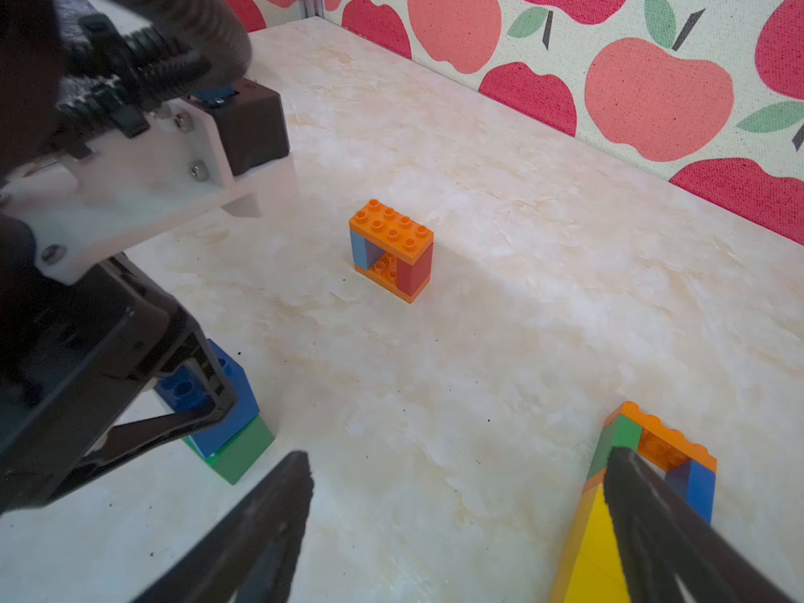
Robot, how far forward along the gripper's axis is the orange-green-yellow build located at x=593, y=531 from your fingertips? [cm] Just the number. 6.2
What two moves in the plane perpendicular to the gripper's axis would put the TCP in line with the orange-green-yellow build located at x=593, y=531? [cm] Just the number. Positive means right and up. 7.7, -13.3
